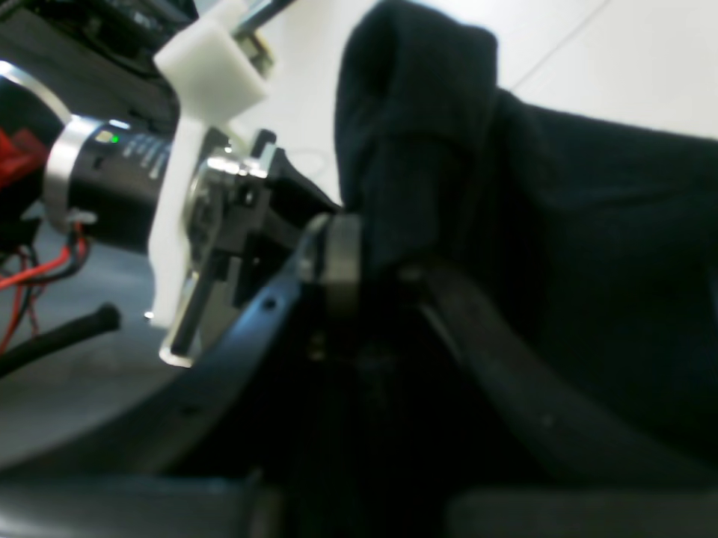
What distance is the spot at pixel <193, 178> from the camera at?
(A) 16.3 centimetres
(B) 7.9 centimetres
(A) 16.3 centimetres
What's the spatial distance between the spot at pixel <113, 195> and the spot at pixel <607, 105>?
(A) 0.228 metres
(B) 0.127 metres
(A) 0.228 metres
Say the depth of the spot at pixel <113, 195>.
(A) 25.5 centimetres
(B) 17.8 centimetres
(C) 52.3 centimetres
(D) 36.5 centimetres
(B) 17.8 centimetres
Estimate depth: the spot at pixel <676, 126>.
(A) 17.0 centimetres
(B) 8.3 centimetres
(A) 17.0 centimetres
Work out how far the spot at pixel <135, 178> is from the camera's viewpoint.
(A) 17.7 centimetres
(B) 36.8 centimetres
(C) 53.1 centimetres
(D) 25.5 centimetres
(A) 17.7 centimetres
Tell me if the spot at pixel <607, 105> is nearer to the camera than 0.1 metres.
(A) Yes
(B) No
(B) No
